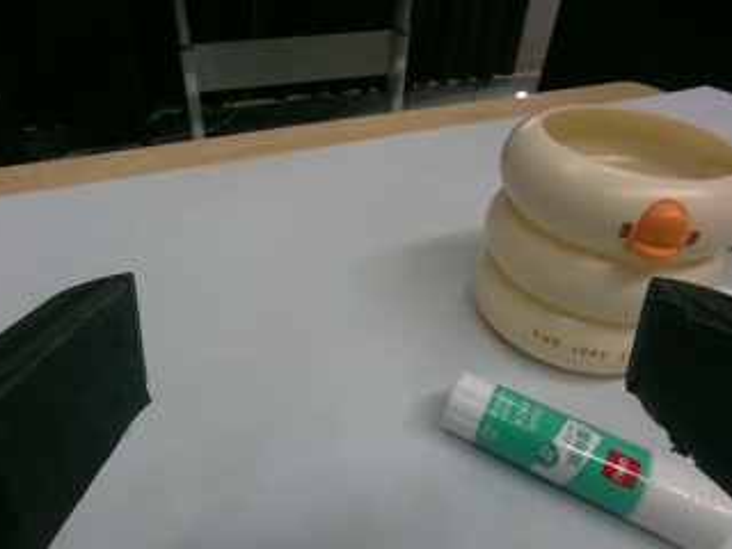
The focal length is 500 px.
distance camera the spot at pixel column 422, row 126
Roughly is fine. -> 52 centimetres.
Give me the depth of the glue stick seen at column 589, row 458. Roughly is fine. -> 18 centimetres.
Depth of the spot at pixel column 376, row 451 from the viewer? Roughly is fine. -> 20 centimetres.
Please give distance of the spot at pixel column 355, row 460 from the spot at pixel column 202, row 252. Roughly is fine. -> 16 centimetres.
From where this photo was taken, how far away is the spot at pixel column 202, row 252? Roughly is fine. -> 30 centimetres.
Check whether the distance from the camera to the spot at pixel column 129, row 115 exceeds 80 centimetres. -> Yes.
